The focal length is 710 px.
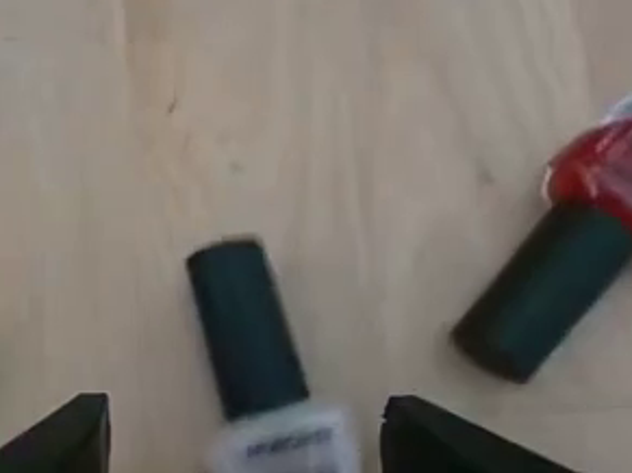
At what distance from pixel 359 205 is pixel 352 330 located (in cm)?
2.5

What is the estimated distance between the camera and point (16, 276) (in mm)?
134

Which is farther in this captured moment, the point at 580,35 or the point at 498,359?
the point at 580,35

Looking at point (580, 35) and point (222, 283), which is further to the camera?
point (580, 35)

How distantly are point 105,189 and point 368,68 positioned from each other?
6.0cm

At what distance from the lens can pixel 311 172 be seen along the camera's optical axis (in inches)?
5.69

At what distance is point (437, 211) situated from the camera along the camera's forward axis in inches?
5.64

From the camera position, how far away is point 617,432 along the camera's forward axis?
131 millimetres

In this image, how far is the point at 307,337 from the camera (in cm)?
13.4

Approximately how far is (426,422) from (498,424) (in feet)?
0.13

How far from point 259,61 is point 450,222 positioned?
52 mm

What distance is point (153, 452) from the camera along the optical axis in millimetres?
125

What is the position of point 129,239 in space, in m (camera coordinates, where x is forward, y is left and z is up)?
(0.138, 0.038, -0.001)

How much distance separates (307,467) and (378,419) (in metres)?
0.02

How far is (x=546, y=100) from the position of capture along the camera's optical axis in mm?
152

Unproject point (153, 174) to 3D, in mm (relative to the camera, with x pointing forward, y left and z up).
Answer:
(143, 34, 13)

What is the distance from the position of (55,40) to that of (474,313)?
10.5 cm

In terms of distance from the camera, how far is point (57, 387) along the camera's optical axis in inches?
5.03

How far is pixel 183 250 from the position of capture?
0.14 meters

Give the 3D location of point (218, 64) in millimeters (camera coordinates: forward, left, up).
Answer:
(152, 21, 37)

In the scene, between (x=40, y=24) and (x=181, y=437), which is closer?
(x=181, y=437)
